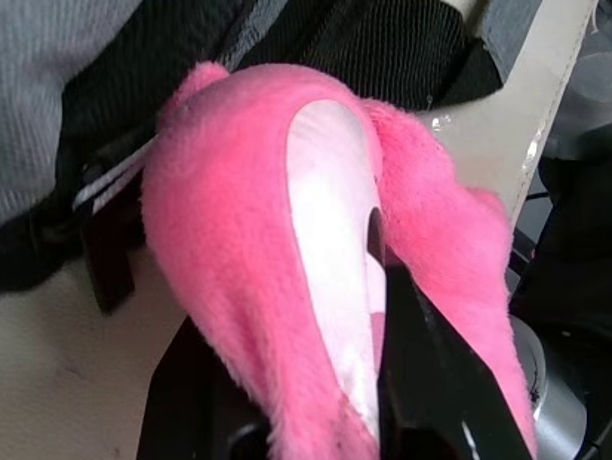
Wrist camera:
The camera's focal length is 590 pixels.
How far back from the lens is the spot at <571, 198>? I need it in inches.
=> That's 16 inches.
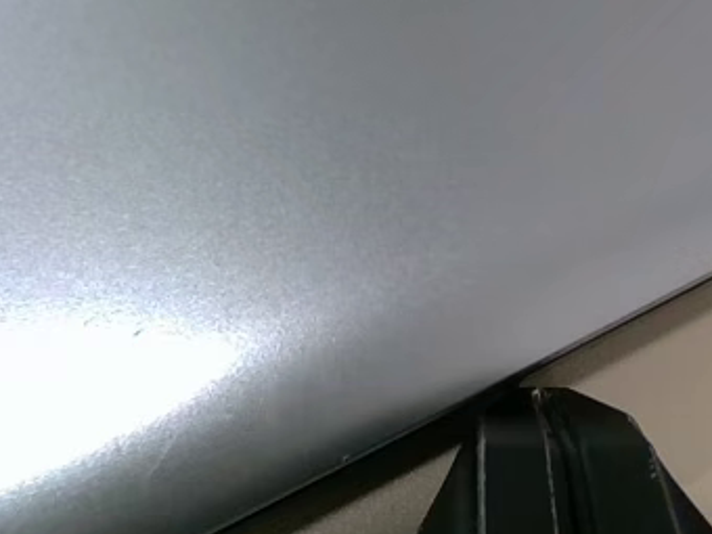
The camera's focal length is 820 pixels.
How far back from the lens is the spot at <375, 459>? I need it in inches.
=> That's 3 inches.
